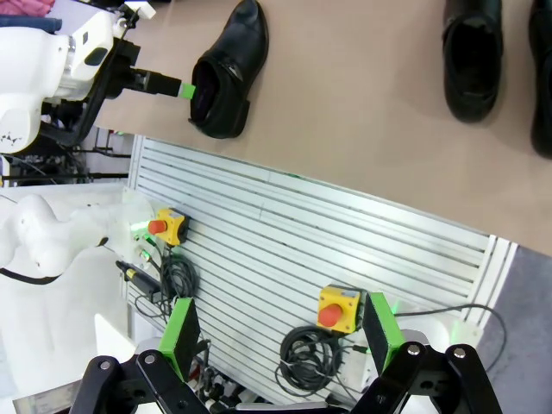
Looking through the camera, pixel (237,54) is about 47.8 centimetres away.
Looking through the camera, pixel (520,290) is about 103.7 centimetres away.
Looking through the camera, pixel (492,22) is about 26.0 centimetres away.
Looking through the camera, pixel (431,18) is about 36.9 centimetres away.
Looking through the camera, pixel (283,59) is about 49.9 centimetres away.
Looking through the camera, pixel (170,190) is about 85.9 centimetres away.
